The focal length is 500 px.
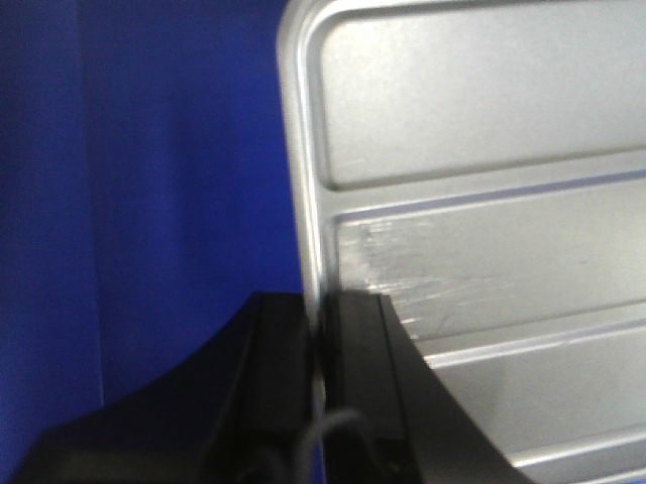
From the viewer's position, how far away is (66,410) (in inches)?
9.99

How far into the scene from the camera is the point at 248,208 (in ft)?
0.969

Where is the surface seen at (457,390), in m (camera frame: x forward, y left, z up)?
(0.134, -0.039, -0.046)

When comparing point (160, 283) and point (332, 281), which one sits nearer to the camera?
point (332, 281)

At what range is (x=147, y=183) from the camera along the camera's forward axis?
0.293m

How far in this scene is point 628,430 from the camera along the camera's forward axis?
5.67 inches

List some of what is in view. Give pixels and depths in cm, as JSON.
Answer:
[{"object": "silver tray", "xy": [475, 193], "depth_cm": 12.3}]

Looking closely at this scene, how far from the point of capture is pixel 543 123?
0.396 ft

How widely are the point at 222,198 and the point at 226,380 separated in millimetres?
227

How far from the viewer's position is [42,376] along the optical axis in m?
0.255

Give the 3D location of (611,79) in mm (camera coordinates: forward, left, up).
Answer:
(122, -72, 34)

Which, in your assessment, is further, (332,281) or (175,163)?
(175,163)

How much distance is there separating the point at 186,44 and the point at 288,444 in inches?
11.16

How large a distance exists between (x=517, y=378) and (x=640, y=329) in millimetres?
37

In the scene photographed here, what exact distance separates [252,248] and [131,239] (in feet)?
0.224

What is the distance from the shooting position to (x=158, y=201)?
29.1cm

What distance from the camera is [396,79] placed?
115mm
